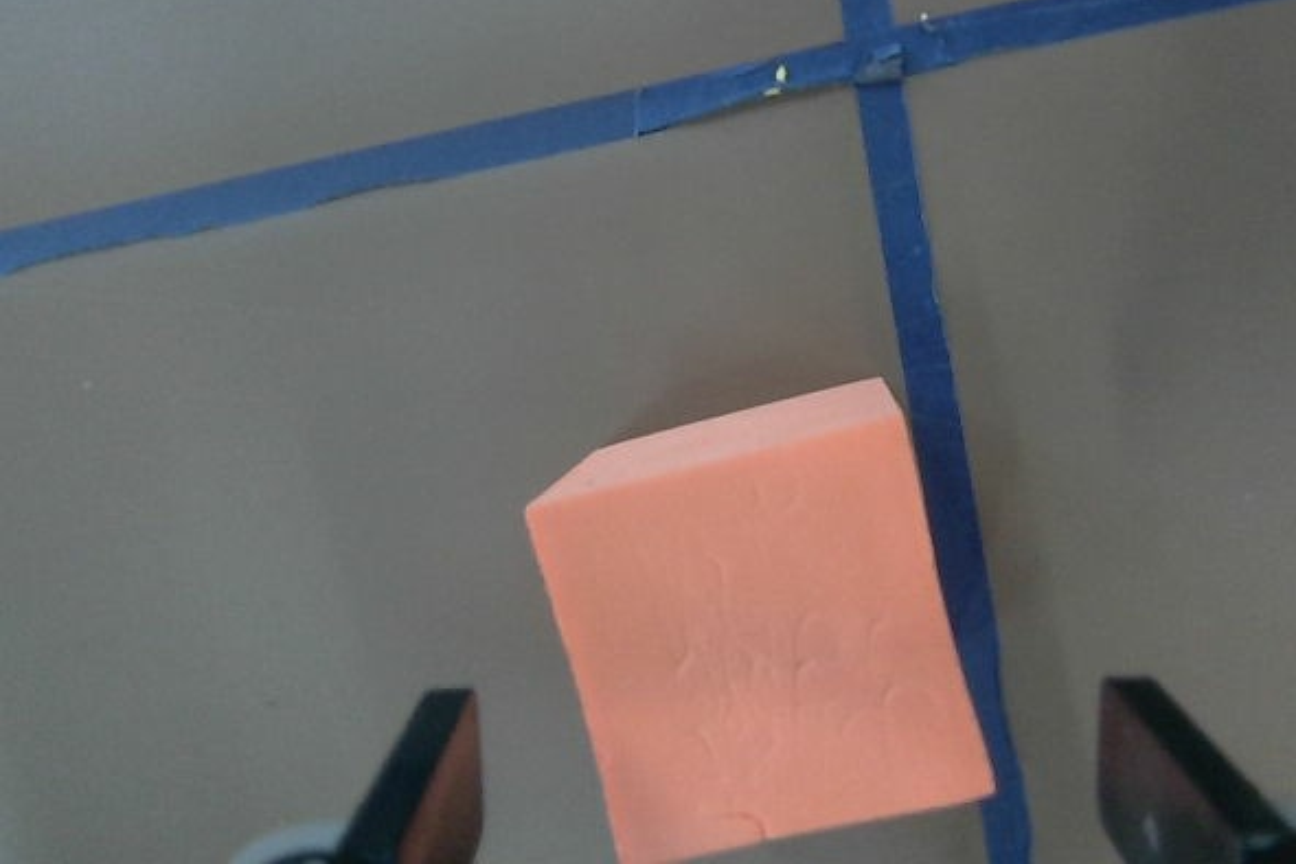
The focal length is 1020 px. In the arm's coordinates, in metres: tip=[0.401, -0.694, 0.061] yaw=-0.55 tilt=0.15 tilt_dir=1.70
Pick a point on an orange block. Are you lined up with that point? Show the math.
Orange block: pixel (737, 562)
Spot straight below the gripper: (782, 707)
Error right in the image ≈ -0.006 m
Error up in the image ≈ 0.025 m
Image right, in the arm's axes = (cos(yaw), sin(yaw)) = (cos(-0.55), sin(-0.55)) = (0.853, -0.523)
Image up, in the arm's axes = (-sin(yaw), cos(yaw)) = (0.523, 0.853)
Move = error right × image right + error up × image up = -0.006 × (0.853, -0.523) + 0.025 × (0.523, 0.853) = (0.008, 0.024) m
New position = tip + move = (0.401, -0.694) + (0.008, 0.024) = (0.409, -0.670) m
Length of the move = √(0.008² + 0.024²) = 0.025 m
Lined up (within 0.02 m)? 0.025 ≥ 0.02, so no
